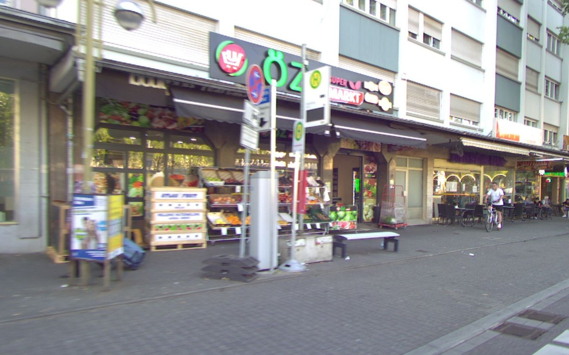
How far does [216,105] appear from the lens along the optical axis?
8.06 meters

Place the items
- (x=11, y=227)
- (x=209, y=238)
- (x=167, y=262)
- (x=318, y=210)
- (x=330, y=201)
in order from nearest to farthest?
(x=167, y=262), (x=11, y=227), (x=209, y=238), (x=318, y=210), (x=330, y=201)

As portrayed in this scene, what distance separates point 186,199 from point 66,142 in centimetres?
255

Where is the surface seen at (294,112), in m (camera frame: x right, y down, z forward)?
(0.25, -1.45, 9.41)

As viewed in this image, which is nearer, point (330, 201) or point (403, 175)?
point (330, 201)

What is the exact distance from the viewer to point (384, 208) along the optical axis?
1435 cm

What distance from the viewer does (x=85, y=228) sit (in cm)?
568

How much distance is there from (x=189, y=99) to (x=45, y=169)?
10.7ft

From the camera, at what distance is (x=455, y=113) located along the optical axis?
58.8 feet

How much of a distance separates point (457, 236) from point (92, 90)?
10.6m

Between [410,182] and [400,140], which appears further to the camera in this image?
[410,182]

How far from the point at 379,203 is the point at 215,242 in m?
7.28

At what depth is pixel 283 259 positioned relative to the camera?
7503mm

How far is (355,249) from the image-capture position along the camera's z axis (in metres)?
9.37

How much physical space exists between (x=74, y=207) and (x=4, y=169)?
324 centimetres

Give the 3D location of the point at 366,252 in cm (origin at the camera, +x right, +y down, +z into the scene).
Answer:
(185, 164, 895)

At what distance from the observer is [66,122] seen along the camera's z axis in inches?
332

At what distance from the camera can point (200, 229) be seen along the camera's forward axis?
9.13 m

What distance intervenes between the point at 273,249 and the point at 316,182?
5047 millimetres

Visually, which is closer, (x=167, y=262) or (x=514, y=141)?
(x=167, y=262)

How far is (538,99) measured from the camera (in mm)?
23183

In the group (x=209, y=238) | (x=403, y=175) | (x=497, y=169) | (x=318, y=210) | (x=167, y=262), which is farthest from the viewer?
(x=497, y=169)

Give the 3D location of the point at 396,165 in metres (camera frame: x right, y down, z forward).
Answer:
(4.21, -0.44, 14.89)
